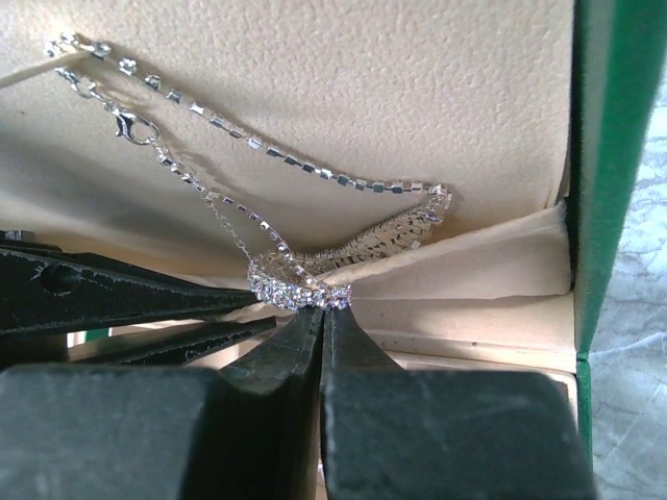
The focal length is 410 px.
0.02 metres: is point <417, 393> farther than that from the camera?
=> yep
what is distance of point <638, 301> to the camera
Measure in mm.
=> Close to 163 millimetres.
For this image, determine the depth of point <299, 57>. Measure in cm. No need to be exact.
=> It's 6 centimetres away.
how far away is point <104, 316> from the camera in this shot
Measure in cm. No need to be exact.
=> Its depth is about 11 centimetres.
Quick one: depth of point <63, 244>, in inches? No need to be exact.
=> Depth: 7 inches.
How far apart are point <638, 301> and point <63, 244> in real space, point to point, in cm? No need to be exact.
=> Close to 25 centimetres.
